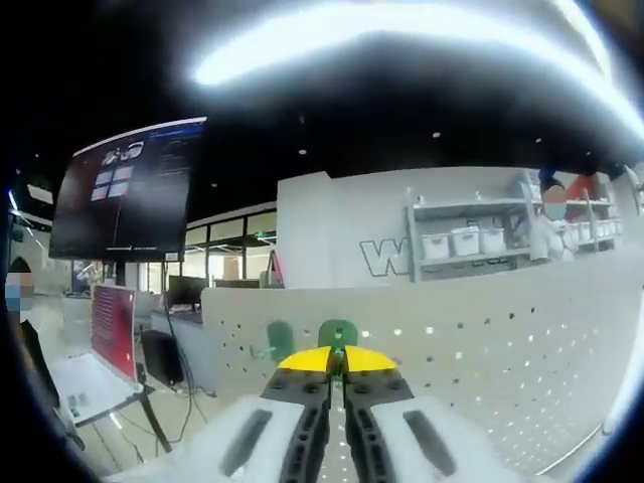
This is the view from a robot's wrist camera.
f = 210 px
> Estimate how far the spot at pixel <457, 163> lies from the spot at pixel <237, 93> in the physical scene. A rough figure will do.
About 2.9 meters apart.
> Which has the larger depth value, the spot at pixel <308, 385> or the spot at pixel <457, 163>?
The spot at pixel <457, 163>, I'd say.
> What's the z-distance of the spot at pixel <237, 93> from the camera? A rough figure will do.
The depth is 1.5 meters.
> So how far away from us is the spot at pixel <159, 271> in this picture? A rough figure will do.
It's roughly 3.6 meters from the lens.
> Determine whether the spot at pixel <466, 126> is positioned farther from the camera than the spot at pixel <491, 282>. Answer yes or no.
Yes
